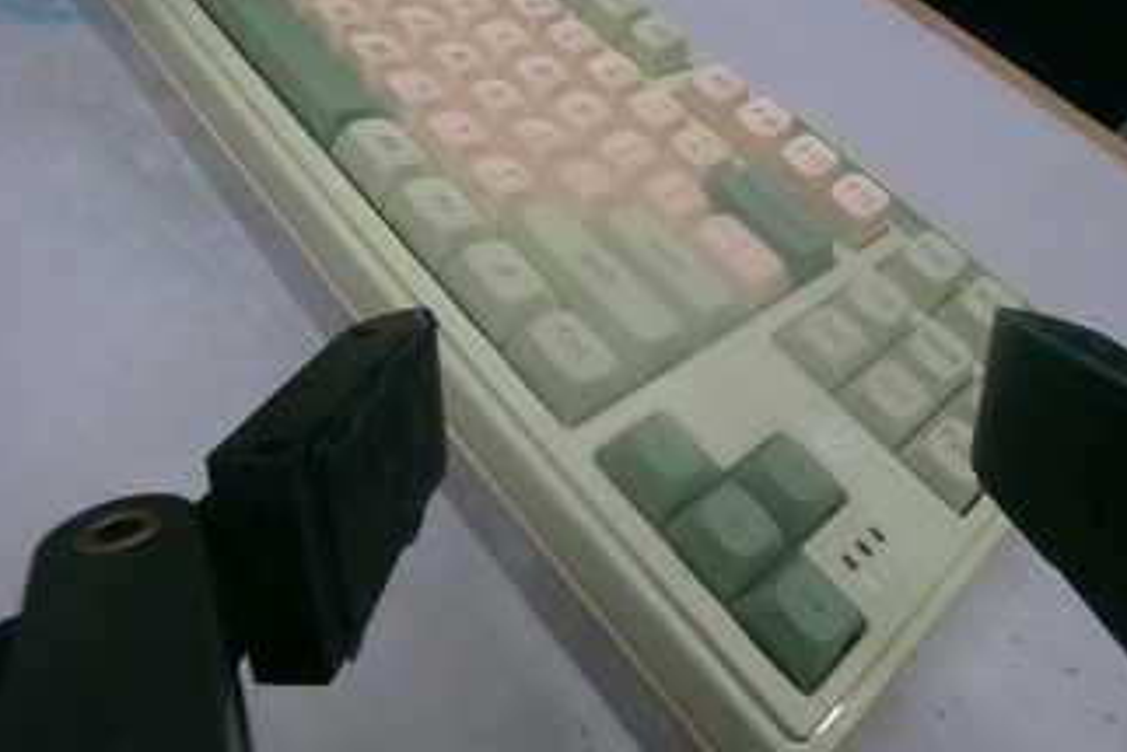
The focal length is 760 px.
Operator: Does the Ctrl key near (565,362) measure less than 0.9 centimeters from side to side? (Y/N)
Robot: N
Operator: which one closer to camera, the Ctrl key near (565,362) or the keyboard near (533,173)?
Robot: the Ctrl key
